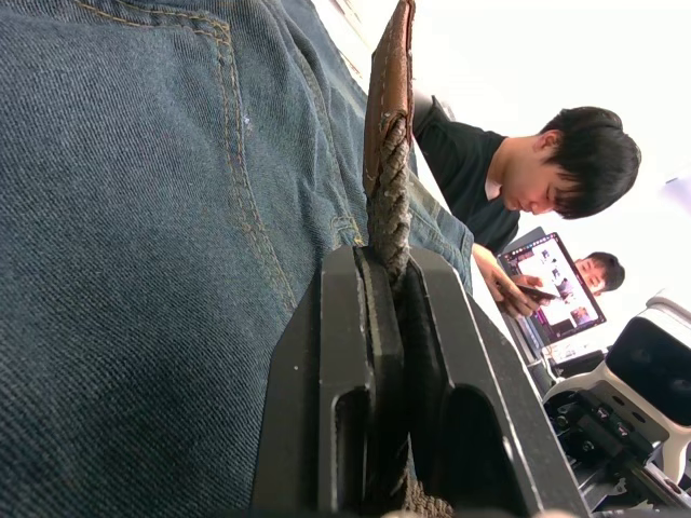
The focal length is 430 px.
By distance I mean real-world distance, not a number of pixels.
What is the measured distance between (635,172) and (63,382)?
1073 millimetres

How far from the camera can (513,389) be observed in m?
0.058

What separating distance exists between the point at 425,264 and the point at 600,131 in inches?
39.91

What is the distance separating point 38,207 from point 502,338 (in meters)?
0.096

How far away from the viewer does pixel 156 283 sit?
10.6 cm

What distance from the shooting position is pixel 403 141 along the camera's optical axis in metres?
0.076

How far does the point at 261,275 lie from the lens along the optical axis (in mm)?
145

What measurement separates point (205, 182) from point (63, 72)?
0.047 m

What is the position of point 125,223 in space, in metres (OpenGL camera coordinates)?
(-0.055, 0.009, -0.107)

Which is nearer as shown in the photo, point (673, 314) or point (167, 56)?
point (167, 56)

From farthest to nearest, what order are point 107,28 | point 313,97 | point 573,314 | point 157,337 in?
point 573,314
point 313,97
point 107,28
point 157,337

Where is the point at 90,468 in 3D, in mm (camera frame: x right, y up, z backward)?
(-49, -41, -81)

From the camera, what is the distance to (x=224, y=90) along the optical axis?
16.7cm

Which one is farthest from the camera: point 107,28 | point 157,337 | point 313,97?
point 313,97

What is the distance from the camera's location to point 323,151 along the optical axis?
0.233 m

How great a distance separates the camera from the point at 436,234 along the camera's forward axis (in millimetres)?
387

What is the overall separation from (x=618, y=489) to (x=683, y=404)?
4.8 cm

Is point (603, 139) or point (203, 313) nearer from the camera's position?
point (203, 313)

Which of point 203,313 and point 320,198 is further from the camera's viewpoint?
point 320,198

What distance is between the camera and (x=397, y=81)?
7.7 cm

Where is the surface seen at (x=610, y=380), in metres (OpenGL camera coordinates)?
(0.130, -0.059, -0.204)

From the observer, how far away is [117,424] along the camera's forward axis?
0.088m

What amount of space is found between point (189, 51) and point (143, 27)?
1.8 cm
